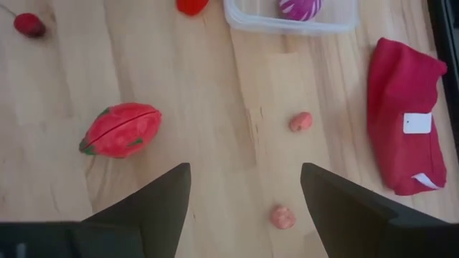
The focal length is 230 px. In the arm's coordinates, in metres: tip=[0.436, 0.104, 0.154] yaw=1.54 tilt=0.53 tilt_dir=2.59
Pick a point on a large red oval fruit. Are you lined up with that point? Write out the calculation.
Large red oval fruit: pixel (123, 129)
Where the gripper would land: (196, 159)
Offset right in the picture ≈ -0.072 m
Offset up in the picture ≈ 0.029 m
Picture right, in the arm's axes = (cos(yaw), sin(yaw)) = (cos(1.54), sin(1.54)) = (0.031, 1.000)
Picture up, in the arm's axes = (-sin(yaw), cos(yaw)) = (-1.000, 0.031)
Move = offset right * picture right + offset up * picture up = -0.072 * (0.031, 1.000) + 0.029 * (-1.000, 0.031) = (-0.031, -0.071) m
New position = tip + move = (0.436, 0.104) + (-0.031, -0.071) = (0.405, 0.033) m
Length of the move = sqrt((-0.031)^2 + (-0.071)^2) = 0.077 m
Lined up (within 0.02 m)? 0.077 >= 0.02, so no
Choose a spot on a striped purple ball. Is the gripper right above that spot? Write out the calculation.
Striped purple ball: pixel (303, 13)
Where the gripper would land: (196, 159)
Offset right in the picture ≈ 0.125 m
Offset up in the picture ≈ 0.181 m
Picture right, in the arm's axes = (cos(yaw), sin(yaw)) = (cos(1.54), sin(1.54)) = (0.031, 1.000)
Picture up, in the arm's axes = (-sin(yaw), cos(yaw)) = (-1.000, 0.031)
Move = offset right * picture right + offset up * picture up = 0.125 * (0.031, 1.000) + 0.181 * (-1.000, 0.031) = (-0.177, 0.131) m
New position = tip + move = (0.436, 0.104) + (-0.177, 0.131) = (0.259, 0.235) m
Length of the move = sqrt((-0.177)^2 + 0.131^2) = 0.220 m
Lined up (within 0.02 m)? 0.220 >= 0.02, so no
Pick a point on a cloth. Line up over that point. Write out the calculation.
Cloth: pixel (405, 74)
Where the gripper would land: (196, 159)
Offset right in the picture ≈ 0.296 m
Offset up in the picture ≈ 0.121 m
Picture right, in the arm's axes = (cos(yaw), sin(yaw)) = (cos(1.54), sin(1.54)) = (0.031, 1.000)
Picture up, in the arm's axes = (-sin(yaw), cos(yaw)) = (-1.000, 0.031)
Move = offset right * picture right + offset up * picture up = 0.296 * (0.031, 1.000) + 0.121 * (-1.000, 0.031) = (-0.112, 0.300) m
New position = tip + move = (0.436, 0.104) + (-0.112, 0.300) = (0.324, 0.404) m
Length of the move = sqrt((-0.112)^2 + 0.300^2) = 0.320 m
Lined up before the move (within 0.02 m)? 0.320 >= 0.02, so no
